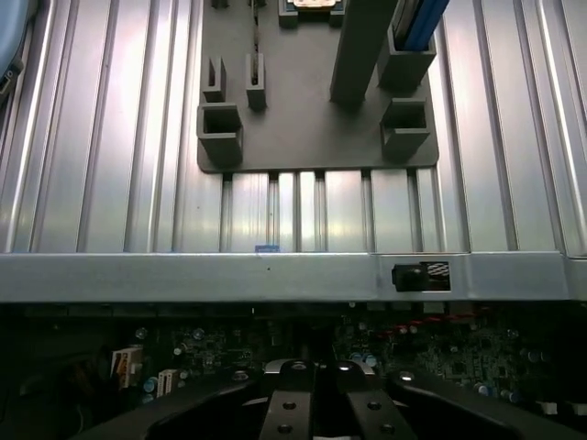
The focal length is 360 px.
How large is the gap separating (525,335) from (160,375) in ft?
0.860

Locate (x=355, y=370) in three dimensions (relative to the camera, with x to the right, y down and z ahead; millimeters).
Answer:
(19, 44, 108)

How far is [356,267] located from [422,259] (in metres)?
0.024

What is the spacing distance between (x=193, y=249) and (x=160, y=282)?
0.180 metres

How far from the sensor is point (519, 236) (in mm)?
299

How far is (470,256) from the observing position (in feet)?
0.409

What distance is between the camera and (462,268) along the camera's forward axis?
124 millimetres

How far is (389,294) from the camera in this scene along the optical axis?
122mm

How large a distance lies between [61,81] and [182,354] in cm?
27.7

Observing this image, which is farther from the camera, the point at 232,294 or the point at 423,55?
the point at 423,55

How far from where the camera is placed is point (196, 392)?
0.295 ft

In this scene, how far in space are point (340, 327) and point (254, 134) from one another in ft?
0.581

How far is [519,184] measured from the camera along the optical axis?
1.015 ft

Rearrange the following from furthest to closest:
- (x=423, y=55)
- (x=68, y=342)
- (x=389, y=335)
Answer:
(x=423, y=55) → (x=389, y=335) → (x=68, y=342)

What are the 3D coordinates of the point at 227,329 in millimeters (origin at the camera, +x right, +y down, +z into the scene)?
(-48, 77, 263)

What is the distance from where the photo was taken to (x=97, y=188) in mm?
310

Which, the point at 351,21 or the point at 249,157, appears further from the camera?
the point at 249,157

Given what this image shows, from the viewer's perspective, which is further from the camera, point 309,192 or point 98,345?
point 309,192

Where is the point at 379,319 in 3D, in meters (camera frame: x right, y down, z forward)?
(0.063, 0.069, 0.263)

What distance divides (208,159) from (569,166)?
315 millimetres

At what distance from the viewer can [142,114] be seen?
1.073 ft

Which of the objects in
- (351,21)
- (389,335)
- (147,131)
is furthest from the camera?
(147,131)

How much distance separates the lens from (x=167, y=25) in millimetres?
352
